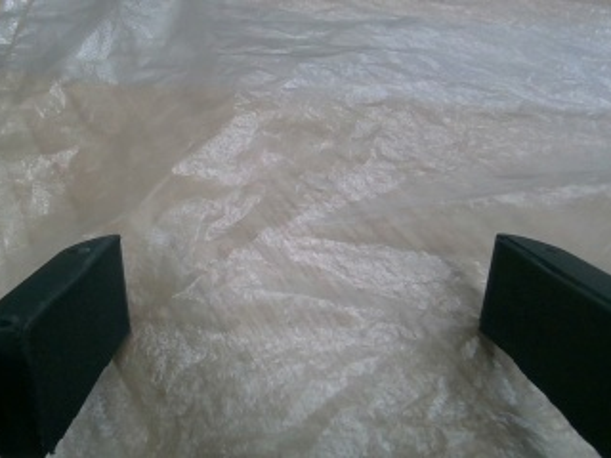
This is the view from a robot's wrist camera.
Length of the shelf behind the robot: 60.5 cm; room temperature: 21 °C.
Distance of pixel 442,191 from the lens? In cm, please. Answer: 12
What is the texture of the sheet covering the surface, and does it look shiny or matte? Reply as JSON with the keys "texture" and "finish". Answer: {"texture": "wrinkled", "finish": "shiny"}
Looking at this photo, what's the depth of pixel 440,317? In cm, please. Answer: 10
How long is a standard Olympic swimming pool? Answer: A standard Olympic swimming pool is 50 metres long.
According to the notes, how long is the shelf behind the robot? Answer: 60.5 cm
Determine whether pixel 14,178 is located at a distance greater than 22 cm from the camera. (yes/no) Answer: no
Which is the more faraway one, the point at pixel 325,163 or pixel 533,411? Answer: point at pixel 325,163
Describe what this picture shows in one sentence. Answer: Two dark gripper fingers reach in from the left and right over a surface covered with crinkled, translucent plastic-like sheeting.
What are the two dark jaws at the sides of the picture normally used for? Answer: Gripping and picking up objects
